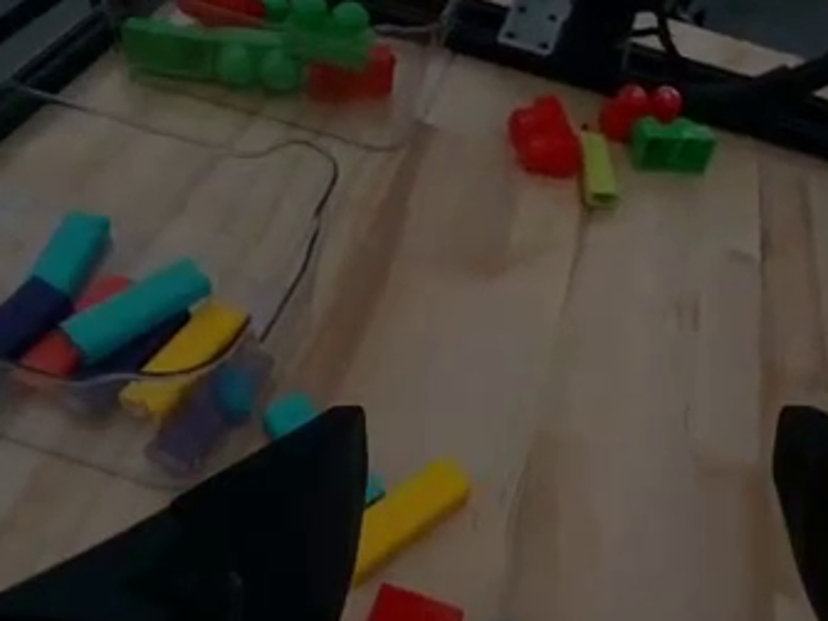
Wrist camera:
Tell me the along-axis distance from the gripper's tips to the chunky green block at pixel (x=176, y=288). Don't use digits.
twelve inches
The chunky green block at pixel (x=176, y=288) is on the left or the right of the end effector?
left
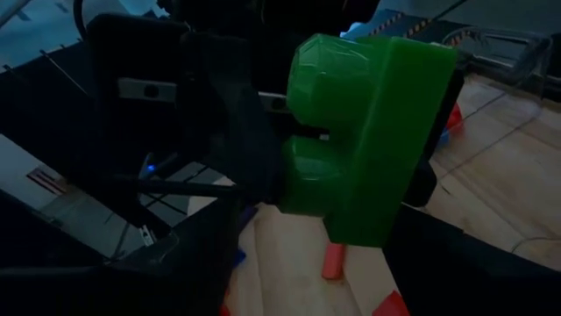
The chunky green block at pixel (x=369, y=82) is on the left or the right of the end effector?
right
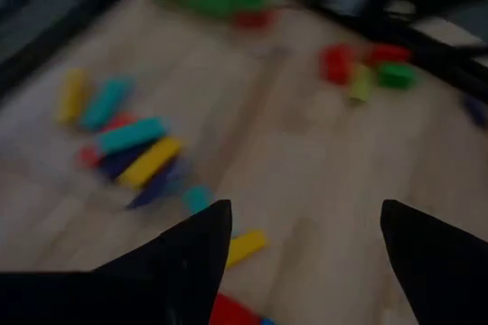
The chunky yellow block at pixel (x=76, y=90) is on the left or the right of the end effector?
left
